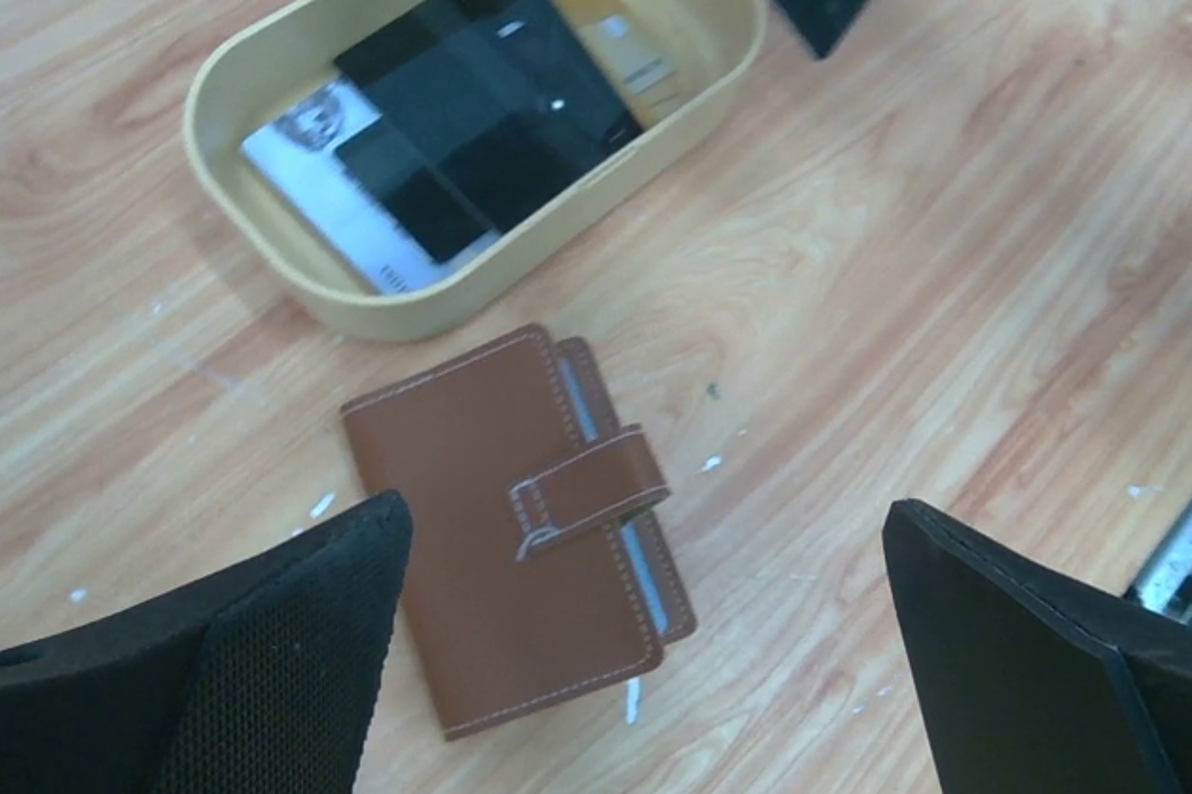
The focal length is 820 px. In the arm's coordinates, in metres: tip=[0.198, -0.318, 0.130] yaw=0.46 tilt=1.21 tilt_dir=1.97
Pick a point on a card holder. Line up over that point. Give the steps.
Card holder: at (544, 592)
Going straight down, the gripper lands at: (598, 570)
Offset right in the picture ≈ -0.014 m
Offset up in the picture ≈ -0.005 m
Picture right, in the arm's axes = (cos(yaw), sin(yaw)) = (cos(0.46), sin(0.46)) = (0.896, 0.444)
Picture up, in the arm's axes = (-sin(yaw), cos(yaw)) = (-0.444, 0.896)
Move = offset right × picture right + offset up × picture up = -0.014 × (0.896, 0.444) + (-0.005) × (-0.444, 0.896) = (-0.010, -0.011) m
Goal = tip + move = (0.198, -0.318) + (-0.010, -0.011) = (0.188, -0.329) m
Distance to move = √((-0.010)² + (-0.011)²) = 0.015 m
Lined up to begin with (within 0.02 m)? 0.015 < 0.02, so yes
